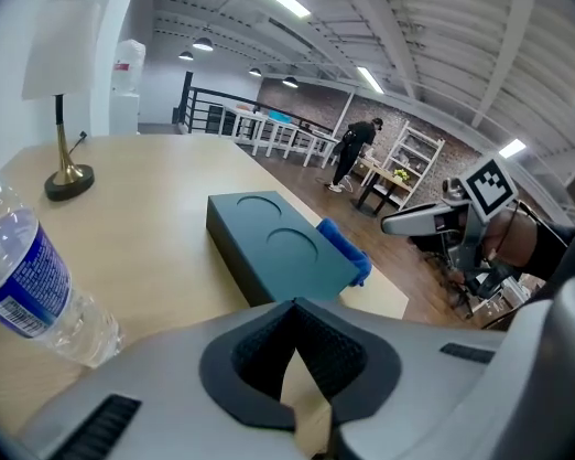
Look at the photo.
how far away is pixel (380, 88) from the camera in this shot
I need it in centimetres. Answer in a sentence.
From the lens, pixel (380, 88) is about 299.2 centimetres away.

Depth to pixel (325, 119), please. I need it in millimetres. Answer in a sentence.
Pixel (325, 119) lies at roughly 4590 millimetres from the camera.

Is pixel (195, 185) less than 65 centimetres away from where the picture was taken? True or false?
True

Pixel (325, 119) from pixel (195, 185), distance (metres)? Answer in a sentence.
distance from pixel (325, 119) to pixel (195, 185) is roughly 5.596 metres

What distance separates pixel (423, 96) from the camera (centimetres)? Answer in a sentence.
The distance from the camera to pixel (423, 96) is 256.8 centimetres.

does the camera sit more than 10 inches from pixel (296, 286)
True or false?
False

